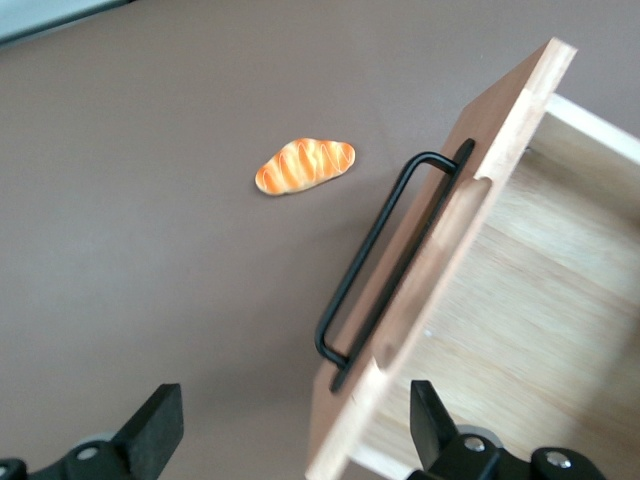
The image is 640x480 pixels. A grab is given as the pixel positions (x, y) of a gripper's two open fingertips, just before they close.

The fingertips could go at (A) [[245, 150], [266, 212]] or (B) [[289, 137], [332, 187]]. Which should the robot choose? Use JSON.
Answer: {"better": "B", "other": "off_balance"}

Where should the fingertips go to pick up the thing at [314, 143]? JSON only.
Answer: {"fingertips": [[293, 136], [316, 193]]}

